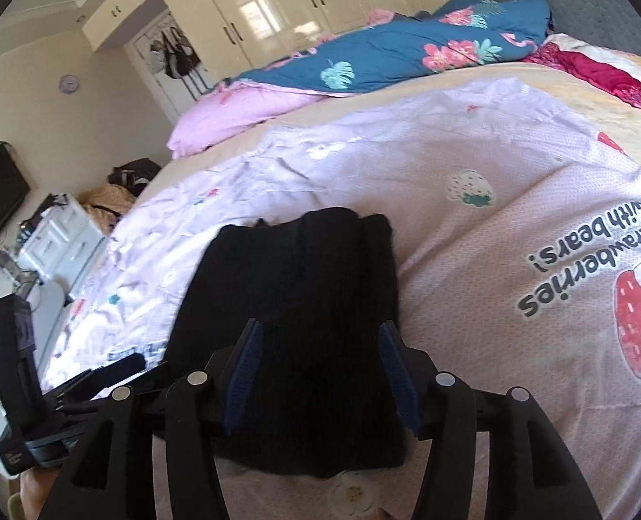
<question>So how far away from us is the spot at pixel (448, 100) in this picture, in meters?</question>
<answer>0.410 meters</answer>
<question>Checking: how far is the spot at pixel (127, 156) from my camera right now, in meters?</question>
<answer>2.014 meters</answer>
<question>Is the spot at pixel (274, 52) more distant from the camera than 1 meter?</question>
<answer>yes</answer>
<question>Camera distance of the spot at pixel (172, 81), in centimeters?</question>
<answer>232.7 centimeters</answer>
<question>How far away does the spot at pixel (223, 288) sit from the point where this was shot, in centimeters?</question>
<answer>24.0 centimeters</answer>
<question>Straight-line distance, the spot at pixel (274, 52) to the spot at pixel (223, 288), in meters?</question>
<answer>2.510 meters</answer>
